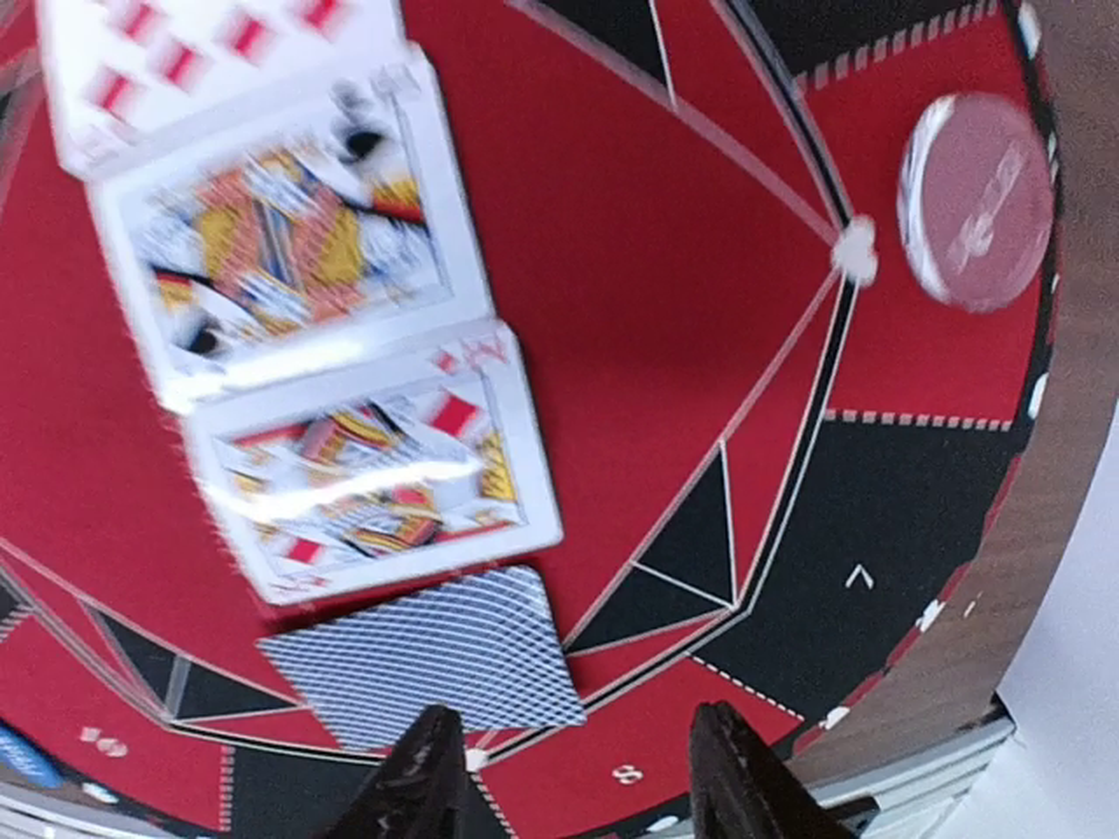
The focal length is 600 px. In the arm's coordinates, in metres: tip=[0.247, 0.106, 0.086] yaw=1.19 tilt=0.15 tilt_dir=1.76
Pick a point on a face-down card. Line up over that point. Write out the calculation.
Face-down card: pixel (429, 673)
Going straight down, the gripper lands at: (542, 545)
Offset right in the picture: about -0.035 m
Offset up in the picture: about -0.044 m
Picture right, in the arm's axes = (cos(yaw), sin(yaw)) = (cos(1.19), sin(1.19)) = (0.372, 0.928)
Picture up, in the arm's axes = (-sin(yaw), cos(yaw)) = (-0.928, 0.372)
Move = offset right * picture right + offset up * picture up = -0.035 * (0.372, 0.928) + (-0.044) * (-0.928, 0.372) = (0.028, -0.049) m
Target = tip + move = (0.247, 0.106) + (0.028, -0.049) = (0.275, 0.057) m
Length of the move = sqrt(0.028^2 + (-0.049)^2) = 0.056 m
Lined up before the move (within 0.02 m)? 0.056 >= 0.02, so no
